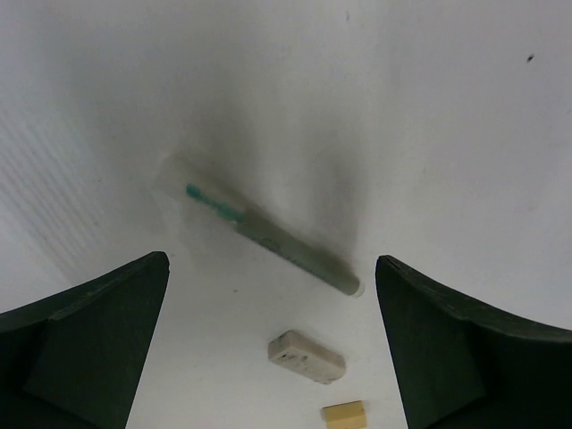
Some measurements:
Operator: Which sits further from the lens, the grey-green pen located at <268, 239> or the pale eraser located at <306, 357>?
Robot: Of the pale eraser located at <306, 357> and the grey-green pen located at <268, 239>, the more remote from the camera is the pale eraser.
